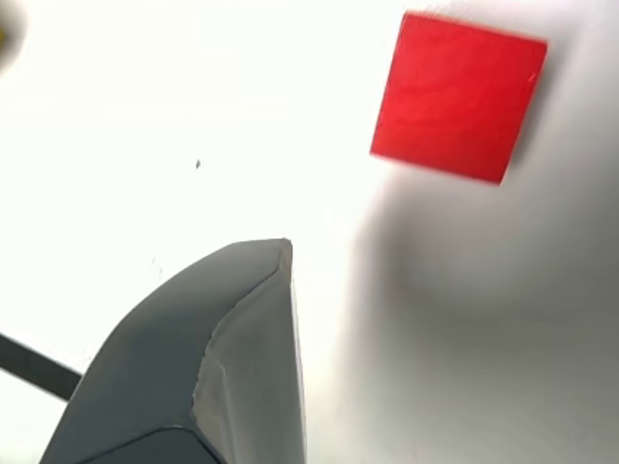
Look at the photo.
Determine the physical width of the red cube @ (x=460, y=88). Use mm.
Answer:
39 mm
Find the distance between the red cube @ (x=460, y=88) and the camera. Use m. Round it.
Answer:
0.16 m
